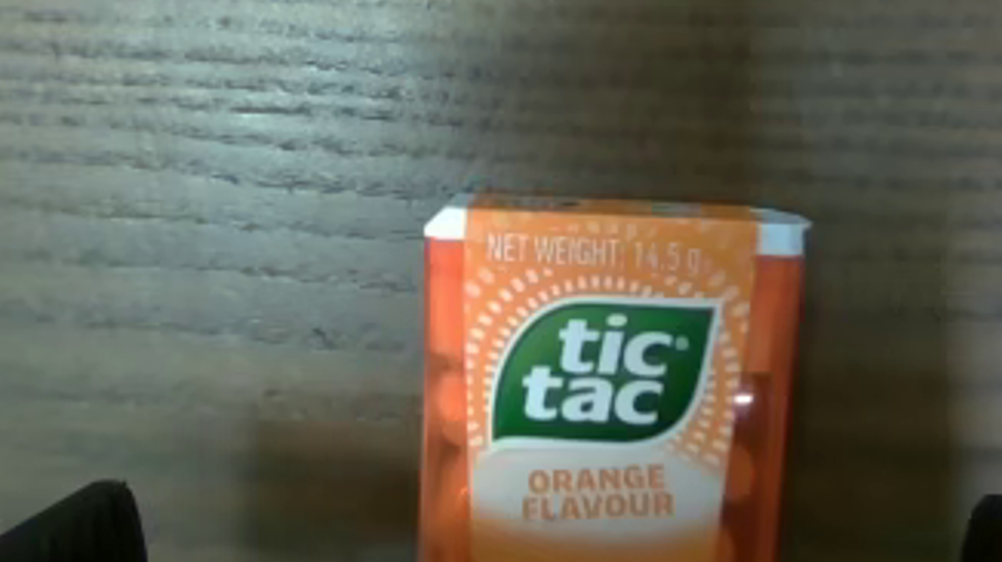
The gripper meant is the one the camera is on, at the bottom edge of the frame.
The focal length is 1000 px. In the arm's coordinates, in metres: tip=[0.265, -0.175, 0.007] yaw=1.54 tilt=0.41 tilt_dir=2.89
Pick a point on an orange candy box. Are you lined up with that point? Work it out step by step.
Orange candy box: at (594, 480)
Where the gripper would land: (534, 558)
Error right in the picture: about 0.006 m
Error up in the picture: about 0.009 m
Picture right, in the arm's axes = (cos(yaw), sin(yaw)) = (cos(1.54), sin(1.54)) = (0.031, 1.000)
Picture up, in the arm's axes = (-sin(yaw), cos(yaw)) = (-1.000, 0.031)
Move = error right * picture right + error up * picture up = 0.006 * (0.031, 1.000) + 0.009 * (-1.000, 0.031) = (-0.009, 0.006) m
Target = tip + move = (0.265, -0.175) + (-0.009, 0.006) = (0.256, -0.169) m
Distance to move = sqrt((-0.009)^2 + 0.006^2) = 0.011 m
Lined up (within 0.02 m)? 0.011 < 0.02, so yes
